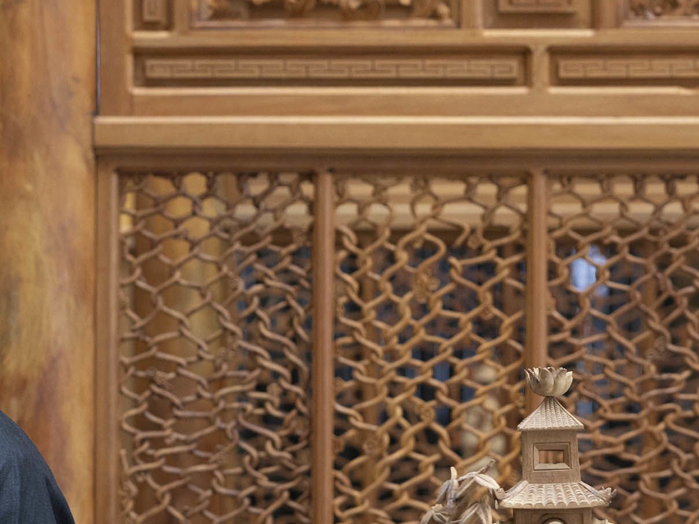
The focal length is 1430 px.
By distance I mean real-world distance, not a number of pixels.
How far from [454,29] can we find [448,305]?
1.89 feet

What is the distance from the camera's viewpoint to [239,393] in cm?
272

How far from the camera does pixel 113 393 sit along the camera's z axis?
2578 millimetres

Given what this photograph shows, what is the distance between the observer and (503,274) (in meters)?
2.64

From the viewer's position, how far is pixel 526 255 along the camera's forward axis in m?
2.64

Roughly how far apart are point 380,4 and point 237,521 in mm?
1031

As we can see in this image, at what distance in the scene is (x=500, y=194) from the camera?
8.73 feet

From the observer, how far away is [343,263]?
113 inches

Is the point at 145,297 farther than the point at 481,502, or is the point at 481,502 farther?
the point at 145,297

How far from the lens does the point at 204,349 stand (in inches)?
104

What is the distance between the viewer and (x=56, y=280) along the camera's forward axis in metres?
2.50

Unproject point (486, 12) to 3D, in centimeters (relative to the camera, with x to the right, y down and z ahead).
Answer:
(25, -46, 270)

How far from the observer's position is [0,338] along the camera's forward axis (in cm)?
248

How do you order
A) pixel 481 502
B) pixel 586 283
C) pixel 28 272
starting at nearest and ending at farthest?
pixel 481 502, pixel 28 272, pixel 586 283

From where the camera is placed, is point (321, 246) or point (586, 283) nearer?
point (321, 246)

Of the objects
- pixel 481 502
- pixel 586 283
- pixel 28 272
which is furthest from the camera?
pixel 586 283

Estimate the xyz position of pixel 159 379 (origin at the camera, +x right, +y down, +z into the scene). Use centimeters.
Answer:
(-35, 22, 262)

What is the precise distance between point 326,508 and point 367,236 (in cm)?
54

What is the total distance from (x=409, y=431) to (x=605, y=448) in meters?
0.35

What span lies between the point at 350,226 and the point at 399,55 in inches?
12.8

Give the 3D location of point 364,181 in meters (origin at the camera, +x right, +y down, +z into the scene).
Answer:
(0.03, -0.15, 2.66)

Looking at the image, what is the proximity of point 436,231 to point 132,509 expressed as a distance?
30.8 inches

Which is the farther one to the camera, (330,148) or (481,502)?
(330,148)
